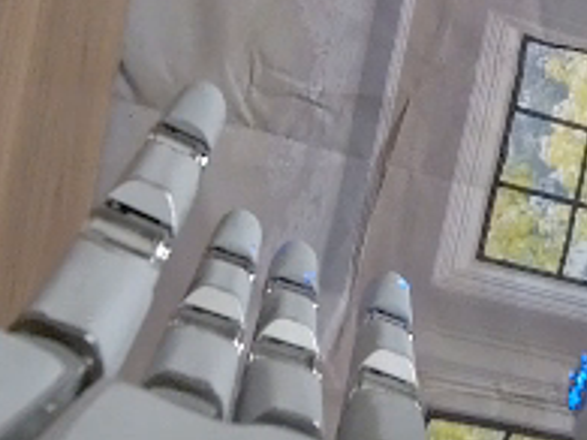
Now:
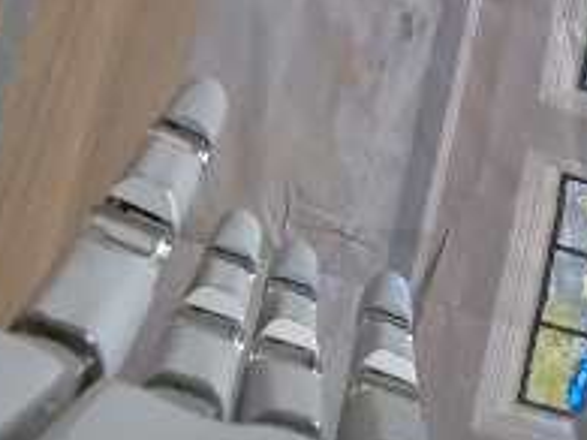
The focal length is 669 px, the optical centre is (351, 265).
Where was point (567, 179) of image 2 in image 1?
[527, 41]
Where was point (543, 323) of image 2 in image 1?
[501, 184]
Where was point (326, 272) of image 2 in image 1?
[293, 138]
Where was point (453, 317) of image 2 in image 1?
[415, 180]
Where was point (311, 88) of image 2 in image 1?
out of view
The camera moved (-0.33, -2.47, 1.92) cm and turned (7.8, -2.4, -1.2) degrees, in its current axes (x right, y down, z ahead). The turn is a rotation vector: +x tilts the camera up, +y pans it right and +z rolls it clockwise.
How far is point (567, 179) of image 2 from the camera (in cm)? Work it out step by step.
Match in image 1: (527, 41)
Lens distortion: small, but non-square pixels can throw off triangulation
Depth by eye ≈ 50.9 cm
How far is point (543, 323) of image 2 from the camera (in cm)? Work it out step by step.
Match in image 1: (501, 184)
Lens distortion: small, but non-square pixels can throw off triangulation
Depth by eye ≈ 49.7 cm
